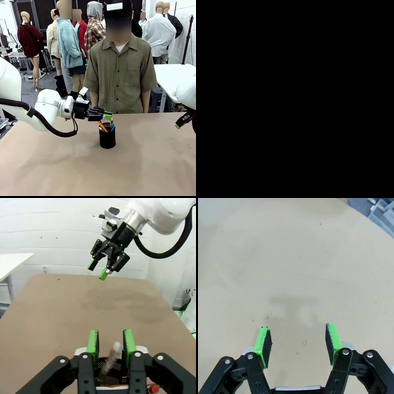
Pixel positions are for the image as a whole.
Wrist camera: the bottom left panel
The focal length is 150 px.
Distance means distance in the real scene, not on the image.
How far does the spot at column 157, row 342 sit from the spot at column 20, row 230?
169.5 centimetres
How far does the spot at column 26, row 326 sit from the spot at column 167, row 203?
48.3 centimetres
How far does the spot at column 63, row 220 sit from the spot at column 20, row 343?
142.0 centimetres
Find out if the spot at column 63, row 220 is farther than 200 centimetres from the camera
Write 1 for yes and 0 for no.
0
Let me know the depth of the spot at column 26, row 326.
36.7 centimetres
